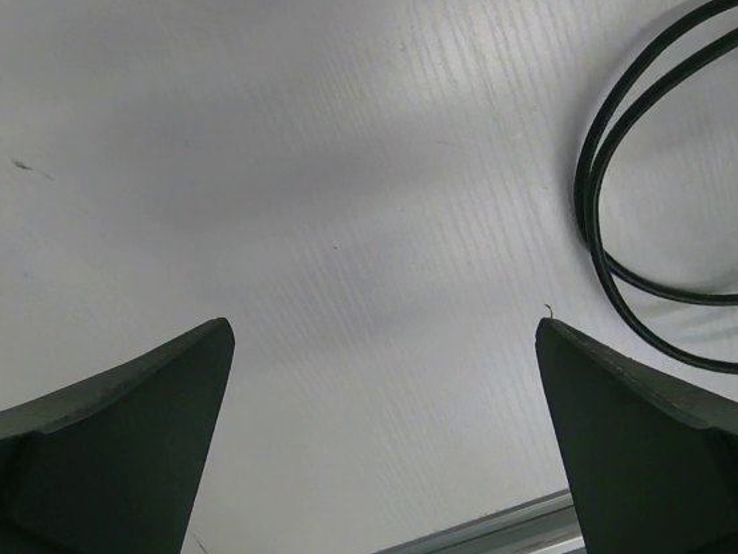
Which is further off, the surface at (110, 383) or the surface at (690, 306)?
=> surface at (690, 306)
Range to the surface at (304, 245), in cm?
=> 23.6
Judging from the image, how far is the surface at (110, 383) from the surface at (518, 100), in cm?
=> 18.4
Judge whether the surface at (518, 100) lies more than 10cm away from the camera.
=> yep
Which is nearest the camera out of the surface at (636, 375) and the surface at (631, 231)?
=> surface at (636, 375)
